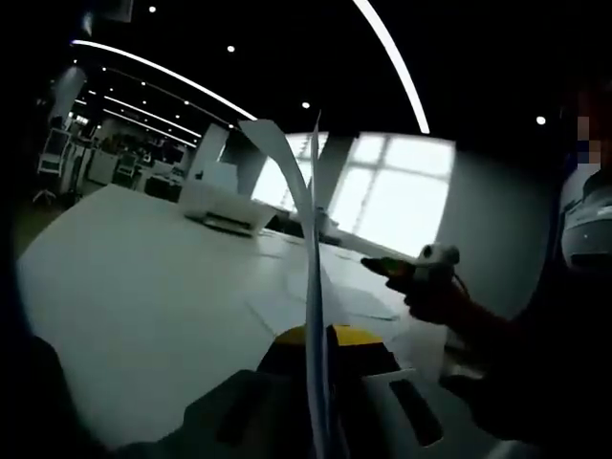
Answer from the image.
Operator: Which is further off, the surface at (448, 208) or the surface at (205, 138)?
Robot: surface at (205, 138)
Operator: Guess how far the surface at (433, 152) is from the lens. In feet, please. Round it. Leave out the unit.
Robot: 8
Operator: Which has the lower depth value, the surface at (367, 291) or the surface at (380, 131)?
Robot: surface at (367, 291)
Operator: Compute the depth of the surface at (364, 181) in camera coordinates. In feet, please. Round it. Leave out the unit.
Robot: 10
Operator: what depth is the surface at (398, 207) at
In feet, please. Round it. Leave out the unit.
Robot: 9
